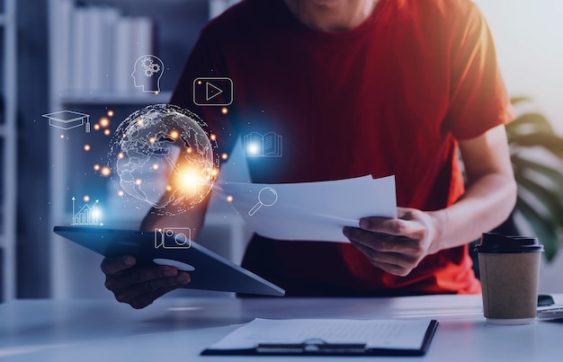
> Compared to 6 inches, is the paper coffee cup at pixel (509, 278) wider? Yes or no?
no
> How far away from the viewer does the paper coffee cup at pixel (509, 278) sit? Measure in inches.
around 47 inches
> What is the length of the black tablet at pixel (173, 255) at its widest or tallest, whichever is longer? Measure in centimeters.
around 32 centimeters
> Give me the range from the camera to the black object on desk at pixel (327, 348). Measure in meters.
around 1.04 meters
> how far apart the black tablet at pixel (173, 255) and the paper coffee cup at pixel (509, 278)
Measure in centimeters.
around 44 centimeters
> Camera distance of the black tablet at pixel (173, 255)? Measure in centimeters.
around 126 centimeters
